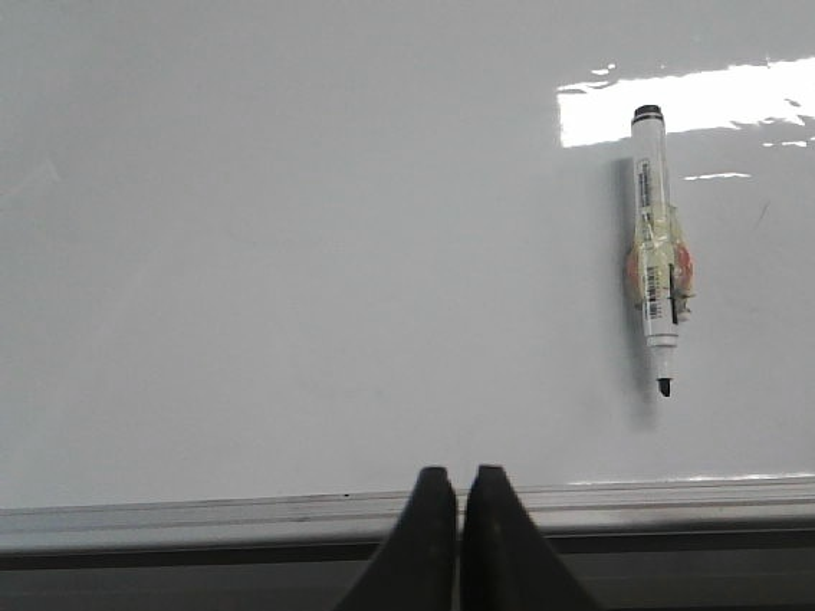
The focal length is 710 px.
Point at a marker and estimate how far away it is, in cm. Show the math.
Location: (659, 266)
Opposite edges: (628, 256), (685, 245)
Size in the image = √((685 - 628)² + (256 - 245)²) = 58 px
Real size ≈ 2.6 cm
Distance = focal length × real size / size in the image = 710 × 2.6 / 58 = 31.8 cm
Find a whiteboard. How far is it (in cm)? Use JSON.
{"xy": [314, 237], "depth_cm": 35.7}
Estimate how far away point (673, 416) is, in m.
0.320
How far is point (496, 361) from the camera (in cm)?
33.2
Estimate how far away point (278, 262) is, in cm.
35.4
